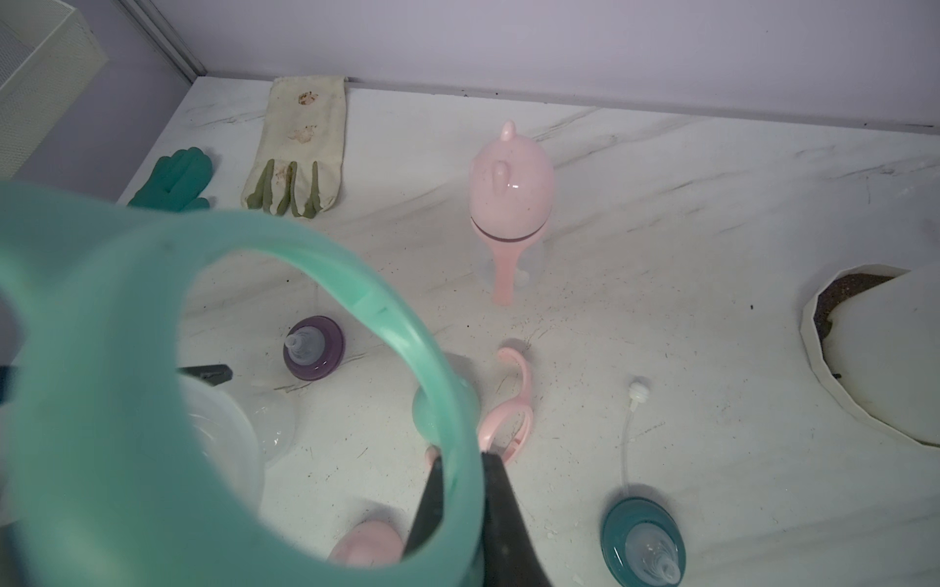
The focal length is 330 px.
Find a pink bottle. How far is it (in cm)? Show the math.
Location: (510, 169)
Endpoints: (511, 121), (511, 301)
Size in the image = 301 - 121 = 180 px
Real size ≈ 13.4 cm
Depth = focal length · real size / size in the image = 330 · 13.4 / 180 = 24.6 cm
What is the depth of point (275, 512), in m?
0.328
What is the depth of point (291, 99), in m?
0.529
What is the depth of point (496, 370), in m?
0.357
